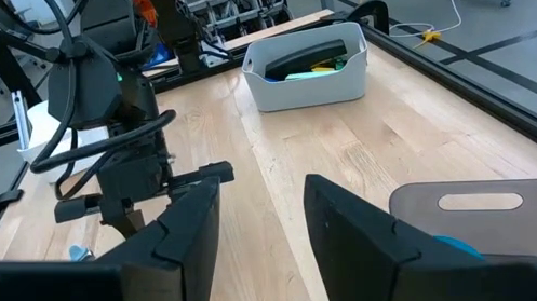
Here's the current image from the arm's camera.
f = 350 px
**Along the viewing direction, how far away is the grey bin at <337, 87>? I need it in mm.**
About 540 mm from the camera.

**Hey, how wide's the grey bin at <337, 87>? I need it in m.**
About 0.181 m across.

